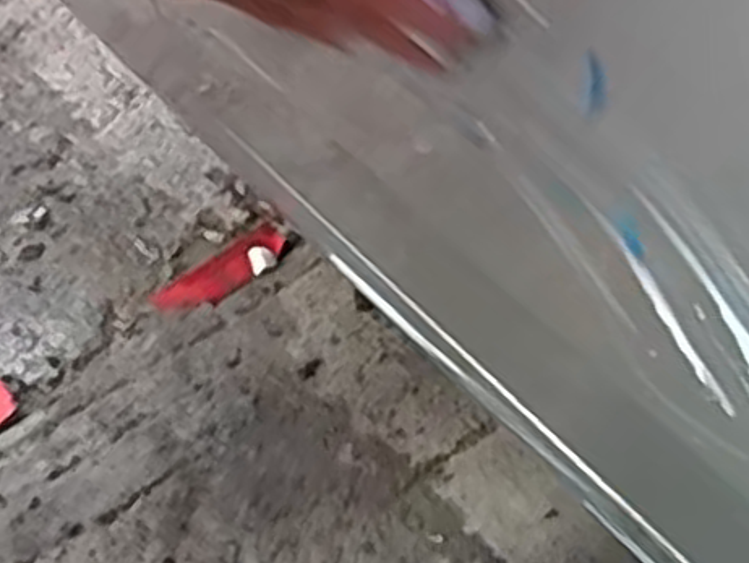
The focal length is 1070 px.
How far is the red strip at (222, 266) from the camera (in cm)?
106.1
